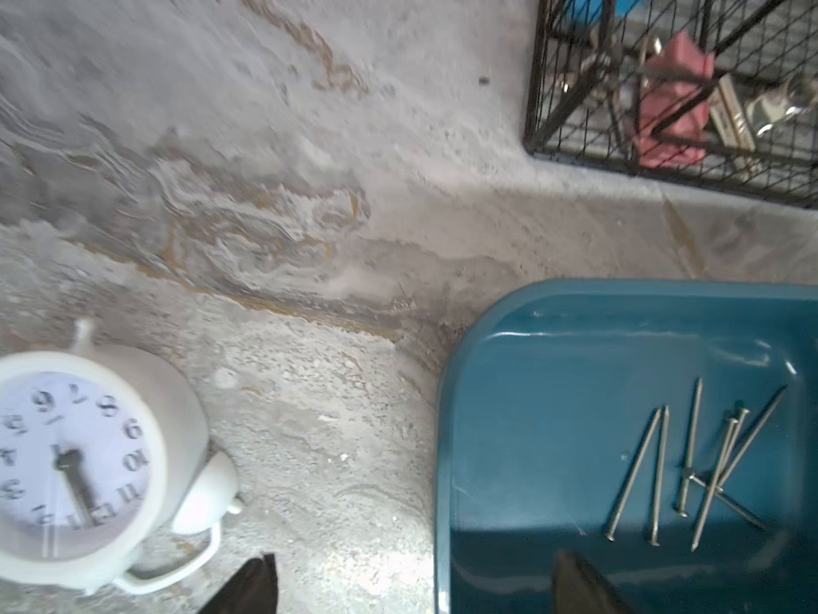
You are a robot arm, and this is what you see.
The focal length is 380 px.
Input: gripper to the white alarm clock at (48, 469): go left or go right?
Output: That's left.
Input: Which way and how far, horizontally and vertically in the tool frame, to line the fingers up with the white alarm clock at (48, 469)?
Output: It's 150 millimeters left and 24 millimeters down in the gripper's frame.
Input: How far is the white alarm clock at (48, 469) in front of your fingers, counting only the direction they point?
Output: Something like 56 millimeters.
